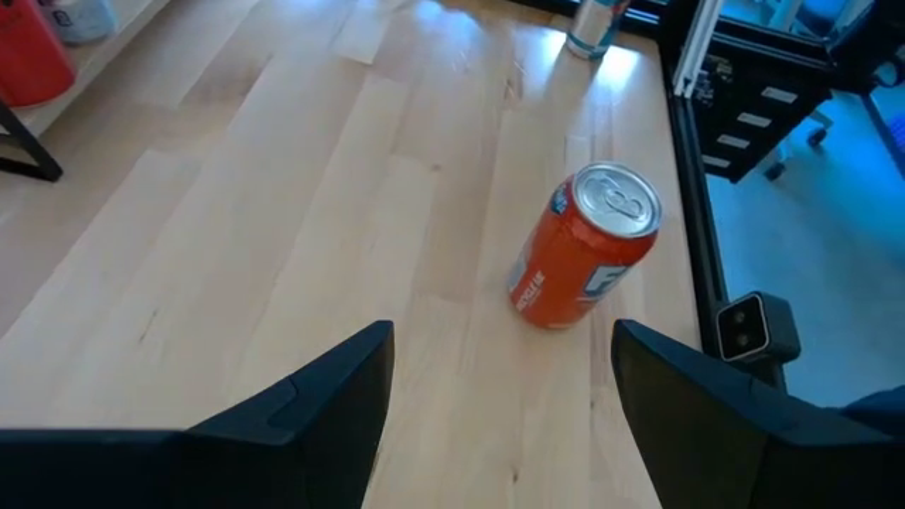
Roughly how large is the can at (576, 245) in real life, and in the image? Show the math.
Physical size ≈ 12.5 cm
Endpoints: (515, 307), (644, 178)
Apparent size = sqrt((644 - 515)^2 + (307 - 178)^2) = 182 px
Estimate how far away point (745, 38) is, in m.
0.61
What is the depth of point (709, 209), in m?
0.44
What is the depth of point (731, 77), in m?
0.61
